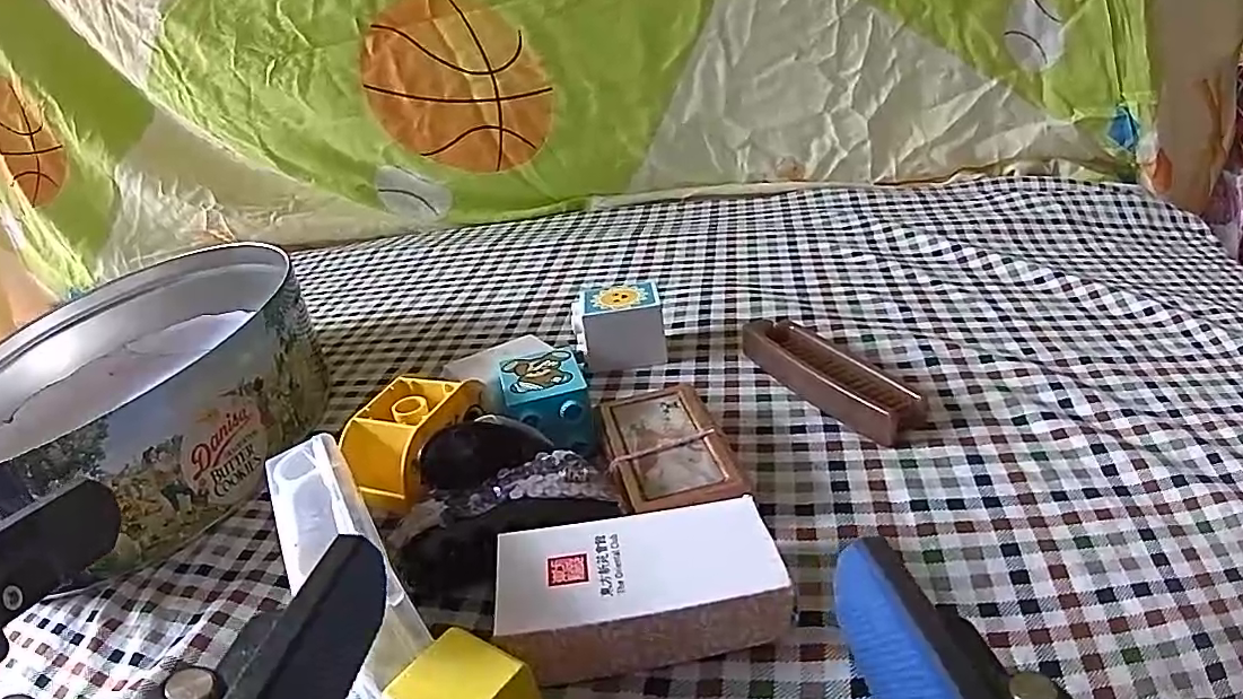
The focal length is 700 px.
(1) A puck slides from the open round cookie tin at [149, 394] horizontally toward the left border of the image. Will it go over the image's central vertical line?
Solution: No
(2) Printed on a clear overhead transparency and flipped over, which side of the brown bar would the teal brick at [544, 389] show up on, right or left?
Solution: Right
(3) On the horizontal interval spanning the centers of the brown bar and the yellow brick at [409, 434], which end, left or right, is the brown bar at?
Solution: Right
